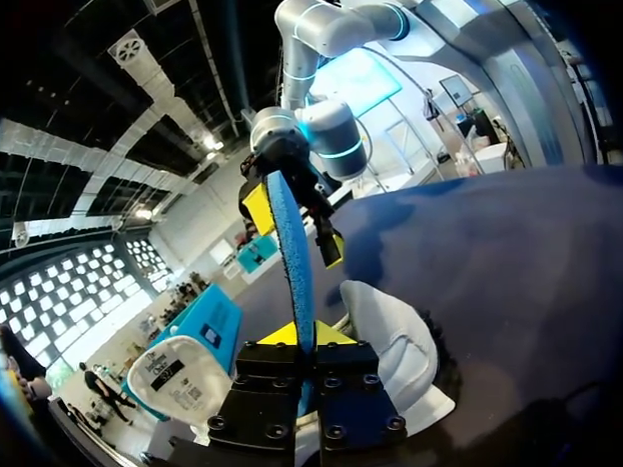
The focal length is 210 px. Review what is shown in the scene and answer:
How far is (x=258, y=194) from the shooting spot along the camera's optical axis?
17.5cm

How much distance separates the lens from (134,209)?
599.8cm

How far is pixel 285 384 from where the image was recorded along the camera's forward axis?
65 mm

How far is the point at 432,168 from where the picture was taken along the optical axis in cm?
273.2

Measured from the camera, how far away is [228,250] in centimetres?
660.8

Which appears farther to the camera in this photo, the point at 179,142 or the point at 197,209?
the point at 197,209

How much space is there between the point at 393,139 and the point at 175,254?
303.77 inches

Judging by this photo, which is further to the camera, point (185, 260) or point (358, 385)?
point (185, 260)

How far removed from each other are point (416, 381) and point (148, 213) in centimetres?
892.5

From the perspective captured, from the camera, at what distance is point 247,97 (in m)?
5.581

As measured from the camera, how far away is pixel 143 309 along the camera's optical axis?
5.294 m

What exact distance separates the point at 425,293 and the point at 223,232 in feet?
23.236

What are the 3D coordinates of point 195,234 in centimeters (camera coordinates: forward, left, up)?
(677.4, 412.2, -0.8)

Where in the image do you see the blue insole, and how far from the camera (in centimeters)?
[291, 247], 8.1 centimeters

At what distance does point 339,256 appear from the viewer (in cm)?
23.1

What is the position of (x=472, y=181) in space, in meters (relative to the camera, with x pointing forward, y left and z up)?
(0.326, -0.322, 0.108)

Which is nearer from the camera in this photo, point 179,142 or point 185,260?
point 179,142

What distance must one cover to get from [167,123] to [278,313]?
6.678 m
